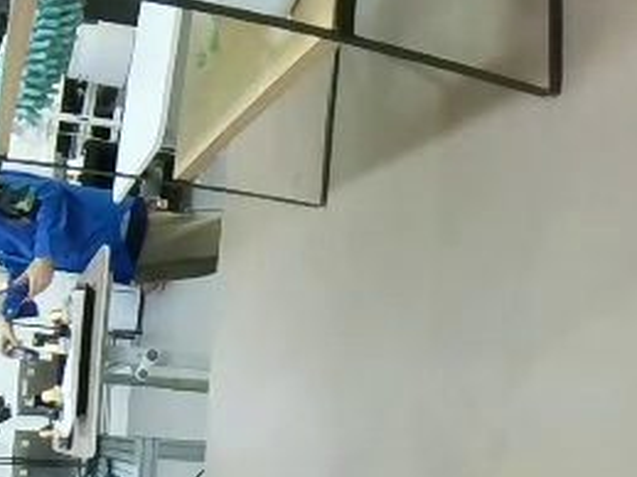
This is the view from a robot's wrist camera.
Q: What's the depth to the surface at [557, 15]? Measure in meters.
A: 0.58
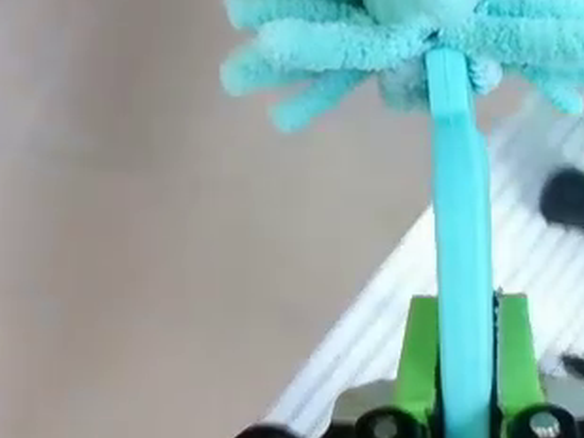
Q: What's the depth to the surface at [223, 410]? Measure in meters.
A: 0.57
